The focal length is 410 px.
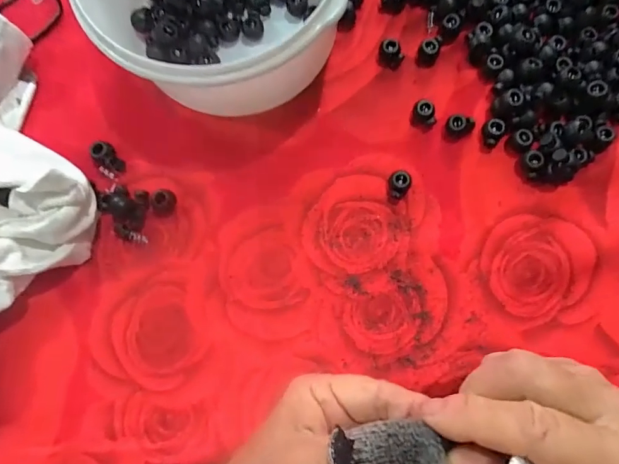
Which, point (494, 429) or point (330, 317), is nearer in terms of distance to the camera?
point (494, 429)

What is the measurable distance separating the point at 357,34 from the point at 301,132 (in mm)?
86

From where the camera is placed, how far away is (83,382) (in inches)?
10.84

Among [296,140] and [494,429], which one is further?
[296,140]

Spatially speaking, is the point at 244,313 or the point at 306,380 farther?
the point at 244,313

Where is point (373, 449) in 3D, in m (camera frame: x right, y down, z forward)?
(0.027, 0.092, 0.172)

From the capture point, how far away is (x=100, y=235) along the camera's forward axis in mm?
295

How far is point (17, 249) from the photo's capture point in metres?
0.266

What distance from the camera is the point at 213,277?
282 mm

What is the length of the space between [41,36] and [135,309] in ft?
0.690

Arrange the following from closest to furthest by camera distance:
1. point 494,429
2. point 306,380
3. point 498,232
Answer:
point 494,429, point 306,380, point 498,232

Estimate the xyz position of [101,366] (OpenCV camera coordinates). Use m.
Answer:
(-0.133, 0.087, 0.276)

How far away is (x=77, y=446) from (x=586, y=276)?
1.127 ft

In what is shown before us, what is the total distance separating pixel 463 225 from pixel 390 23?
161mm

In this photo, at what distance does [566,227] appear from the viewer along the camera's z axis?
0.263 meters

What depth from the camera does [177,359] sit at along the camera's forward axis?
0.275m

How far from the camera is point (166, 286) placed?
0.284 meters

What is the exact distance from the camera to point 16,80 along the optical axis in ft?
1.014

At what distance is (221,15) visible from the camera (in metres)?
0.303

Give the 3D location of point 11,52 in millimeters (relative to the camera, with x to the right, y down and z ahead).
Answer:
(-202, -123, 297)

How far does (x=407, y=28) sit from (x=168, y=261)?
9.52 inches

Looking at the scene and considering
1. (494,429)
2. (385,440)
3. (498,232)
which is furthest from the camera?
(498,232)

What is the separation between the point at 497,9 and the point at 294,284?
0.238m
